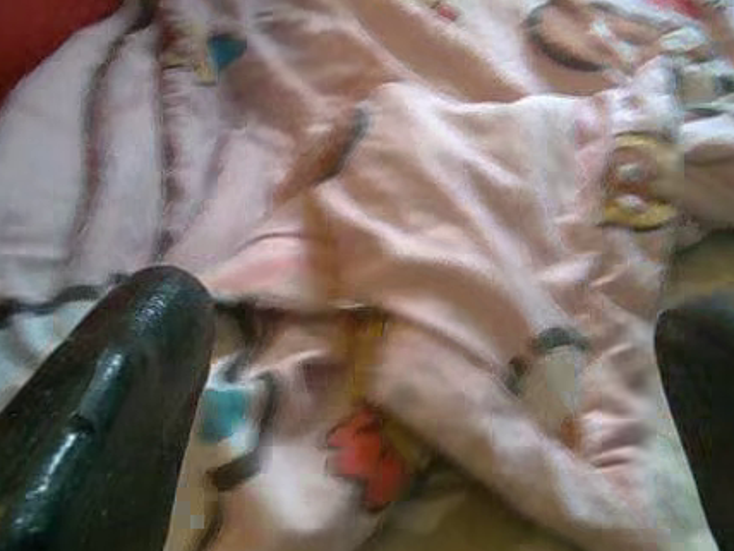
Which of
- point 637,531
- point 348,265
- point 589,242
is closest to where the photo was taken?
point 637,531

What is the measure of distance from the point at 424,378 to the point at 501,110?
0.666 feet

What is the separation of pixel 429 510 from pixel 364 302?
0.103 meters

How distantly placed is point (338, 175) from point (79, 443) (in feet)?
1.125

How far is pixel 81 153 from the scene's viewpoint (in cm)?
42.7

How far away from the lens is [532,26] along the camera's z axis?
2.146ft

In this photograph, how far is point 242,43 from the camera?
601mm

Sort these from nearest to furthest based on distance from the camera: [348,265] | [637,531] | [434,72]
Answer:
[637,531], [348,265], [434,72]

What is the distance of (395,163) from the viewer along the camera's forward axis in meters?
0.383

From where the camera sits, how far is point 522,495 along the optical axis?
0.991 feet

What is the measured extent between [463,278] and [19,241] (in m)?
0.222

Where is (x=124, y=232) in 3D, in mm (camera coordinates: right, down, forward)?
(-134, -23, 390)

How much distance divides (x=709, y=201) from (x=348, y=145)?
9.25 inches

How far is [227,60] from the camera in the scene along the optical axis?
587 millimetres

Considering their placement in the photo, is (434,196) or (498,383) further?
(434,196)

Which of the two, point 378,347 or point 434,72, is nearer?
point 378,347

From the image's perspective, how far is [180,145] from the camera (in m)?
0.475

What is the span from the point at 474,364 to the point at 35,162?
270 millimetres

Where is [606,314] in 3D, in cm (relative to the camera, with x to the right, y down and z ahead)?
(13.0, 2.2, 37.5)

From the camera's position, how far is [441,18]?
0.627 meters

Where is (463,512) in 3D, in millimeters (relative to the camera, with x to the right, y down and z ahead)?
(46, 113, 329)

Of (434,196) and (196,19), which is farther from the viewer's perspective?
(196,19)

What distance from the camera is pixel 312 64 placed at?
58.7 cm
